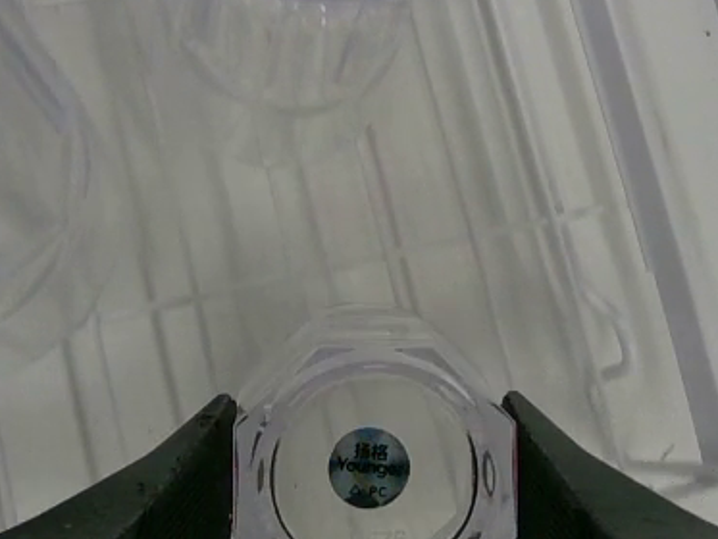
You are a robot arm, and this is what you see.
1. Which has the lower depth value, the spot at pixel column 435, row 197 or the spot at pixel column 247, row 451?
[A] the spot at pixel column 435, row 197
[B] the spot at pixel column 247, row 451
B
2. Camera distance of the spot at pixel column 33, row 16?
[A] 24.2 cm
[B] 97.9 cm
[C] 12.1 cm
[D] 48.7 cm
A
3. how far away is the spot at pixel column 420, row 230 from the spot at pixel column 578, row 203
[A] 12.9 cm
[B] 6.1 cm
B
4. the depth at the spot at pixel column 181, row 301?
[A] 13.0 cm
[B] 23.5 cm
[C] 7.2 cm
B
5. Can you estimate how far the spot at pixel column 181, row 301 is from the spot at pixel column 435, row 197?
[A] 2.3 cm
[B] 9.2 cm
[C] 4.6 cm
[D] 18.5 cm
B
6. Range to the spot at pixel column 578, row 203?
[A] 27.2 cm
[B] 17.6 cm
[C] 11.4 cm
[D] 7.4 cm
A
